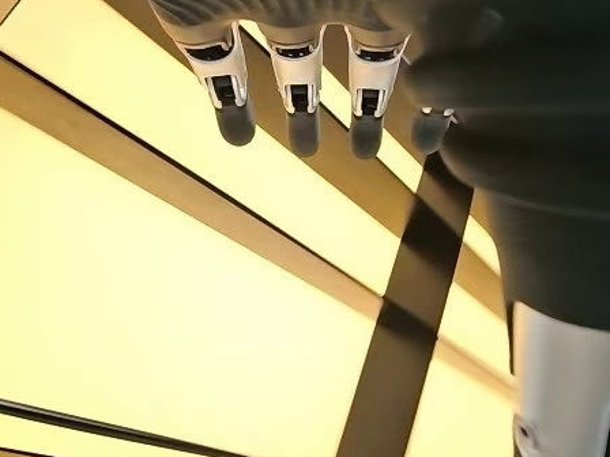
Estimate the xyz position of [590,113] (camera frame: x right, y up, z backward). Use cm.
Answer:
(3.9, 1.6, -5.8)

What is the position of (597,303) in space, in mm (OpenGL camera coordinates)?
(58, -15, -83)

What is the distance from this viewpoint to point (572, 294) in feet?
0.28

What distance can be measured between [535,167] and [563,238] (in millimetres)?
17

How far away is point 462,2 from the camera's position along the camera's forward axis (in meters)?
0.06

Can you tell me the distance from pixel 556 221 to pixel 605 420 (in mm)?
66

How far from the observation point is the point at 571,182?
0.07 metres

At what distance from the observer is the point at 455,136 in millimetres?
77

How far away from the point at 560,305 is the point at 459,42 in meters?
0.06

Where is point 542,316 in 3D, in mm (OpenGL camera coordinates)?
(52, -19, -92)

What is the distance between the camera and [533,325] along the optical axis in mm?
96

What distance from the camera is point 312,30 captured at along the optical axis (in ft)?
0.41

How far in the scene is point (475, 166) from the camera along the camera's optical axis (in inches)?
2.94

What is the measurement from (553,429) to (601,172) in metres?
0.09

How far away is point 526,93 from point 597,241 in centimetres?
3.1

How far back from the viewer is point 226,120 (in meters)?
0.16

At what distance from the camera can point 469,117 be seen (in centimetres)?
7.2
